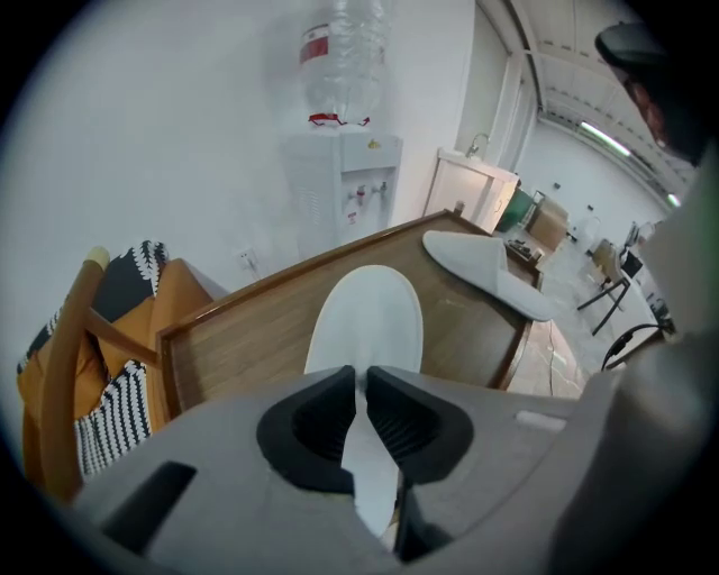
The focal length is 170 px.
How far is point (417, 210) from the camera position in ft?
4.200

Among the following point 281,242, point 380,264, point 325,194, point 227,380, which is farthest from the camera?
point 281,242

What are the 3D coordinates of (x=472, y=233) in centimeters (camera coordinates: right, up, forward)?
(28.1, 12.8, 36.9)

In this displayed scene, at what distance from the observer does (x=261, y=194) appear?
0.560 metres

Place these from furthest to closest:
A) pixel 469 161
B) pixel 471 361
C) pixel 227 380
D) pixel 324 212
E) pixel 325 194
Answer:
1. pixel 469 161
2. pixel 324 212
3. pixel 325 194
4. pixel 471 361
5. pixel 227 380

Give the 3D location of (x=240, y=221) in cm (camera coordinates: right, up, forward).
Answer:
(-47.3, 24.9, 57.5)

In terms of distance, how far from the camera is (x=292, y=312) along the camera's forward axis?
0.206 meters

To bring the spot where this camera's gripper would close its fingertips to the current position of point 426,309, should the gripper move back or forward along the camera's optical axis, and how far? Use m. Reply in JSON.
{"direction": "forward", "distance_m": 0.117}

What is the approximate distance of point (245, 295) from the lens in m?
0.205

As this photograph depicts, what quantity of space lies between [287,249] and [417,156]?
38.31 inches

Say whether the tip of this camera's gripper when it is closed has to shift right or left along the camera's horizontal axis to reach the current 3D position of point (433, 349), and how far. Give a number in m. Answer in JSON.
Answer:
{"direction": "right", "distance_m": 0.081}

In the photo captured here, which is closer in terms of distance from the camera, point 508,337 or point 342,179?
point 508,337

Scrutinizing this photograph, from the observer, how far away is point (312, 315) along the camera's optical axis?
8.13 inches

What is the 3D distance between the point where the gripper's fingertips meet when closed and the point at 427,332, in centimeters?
12.2

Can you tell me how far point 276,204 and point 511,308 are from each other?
0.811 m

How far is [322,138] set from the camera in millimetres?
348

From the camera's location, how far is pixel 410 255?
29.4 centimetres

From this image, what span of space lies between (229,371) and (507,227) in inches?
113.96

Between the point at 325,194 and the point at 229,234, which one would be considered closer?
the point at 325,194

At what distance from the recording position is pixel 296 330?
191 millimetres

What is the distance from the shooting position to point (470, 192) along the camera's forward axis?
99.5cm

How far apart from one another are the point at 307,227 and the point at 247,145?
0.389 metres

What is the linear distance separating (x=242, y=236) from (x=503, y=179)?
1479mm

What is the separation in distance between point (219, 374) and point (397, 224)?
4.231ft

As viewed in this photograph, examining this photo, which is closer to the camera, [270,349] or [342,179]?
[270,349]

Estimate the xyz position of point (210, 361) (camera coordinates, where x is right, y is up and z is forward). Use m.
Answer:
(-0.175, -0.091, 0.151)

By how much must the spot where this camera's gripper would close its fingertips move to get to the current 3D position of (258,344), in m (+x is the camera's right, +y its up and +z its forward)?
(-0.125, -0.017, 0.065)
